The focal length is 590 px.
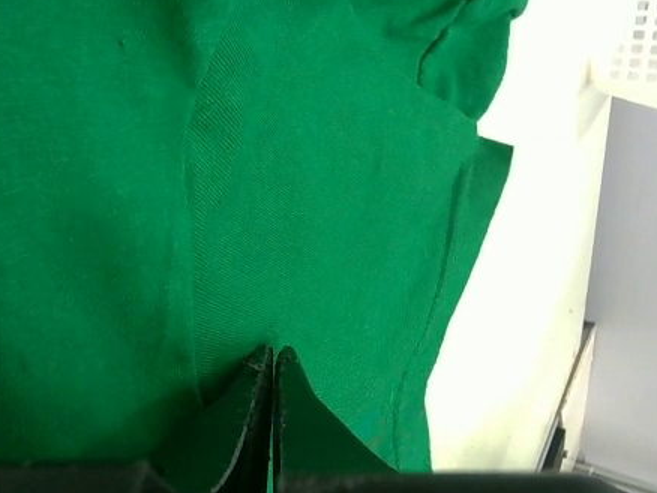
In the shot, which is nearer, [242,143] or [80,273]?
[80,273]

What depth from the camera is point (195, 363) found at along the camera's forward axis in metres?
0.12

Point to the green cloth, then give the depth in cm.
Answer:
[111, 146], 9.4 cm

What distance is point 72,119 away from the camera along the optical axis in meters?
0.09

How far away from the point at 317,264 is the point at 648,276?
77.5cm

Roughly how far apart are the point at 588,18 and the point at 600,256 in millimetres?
446

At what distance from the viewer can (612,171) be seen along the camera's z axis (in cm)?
75.5

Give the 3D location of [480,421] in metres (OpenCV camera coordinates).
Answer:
(0.100, 0.116, 0.382)

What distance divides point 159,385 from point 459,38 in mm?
159

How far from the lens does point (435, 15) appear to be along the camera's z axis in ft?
0.63

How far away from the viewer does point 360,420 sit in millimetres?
201

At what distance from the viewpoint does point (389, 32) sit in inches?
6.90

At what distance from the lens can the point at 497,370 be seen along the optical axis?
396 mm

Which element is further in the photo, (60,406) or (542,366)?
(542,366)

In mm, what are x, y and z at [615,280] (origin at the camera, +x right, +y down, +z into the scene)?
(397, 49, 823)

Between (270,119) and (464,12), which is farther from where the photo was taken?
(464,12)

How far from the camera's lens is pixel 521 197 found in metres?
0.37

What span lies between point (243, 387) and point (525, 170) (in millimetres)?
299
